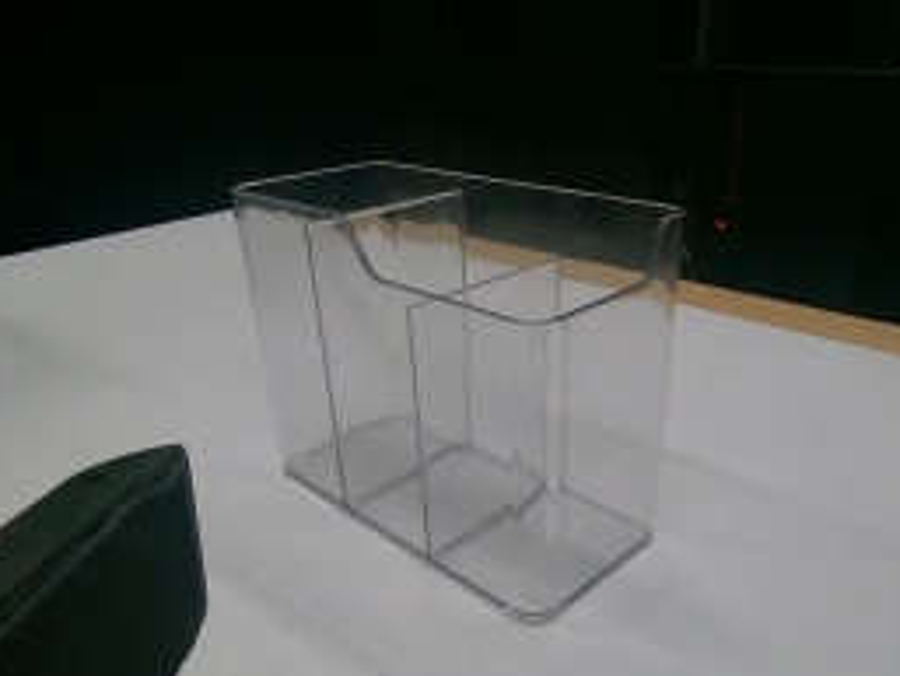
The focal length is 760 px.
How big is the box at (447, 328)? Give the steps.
Real span ≈ 12.3 cm
Edge pixels: (424, 559), (463, 175)
Span in the image = √((463 − 424)² + (559 − 175)²) = 386 px
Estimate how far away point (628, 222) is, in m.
0.206
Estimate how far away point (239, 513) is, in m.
0.256
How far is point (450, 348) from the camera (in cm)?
18.4
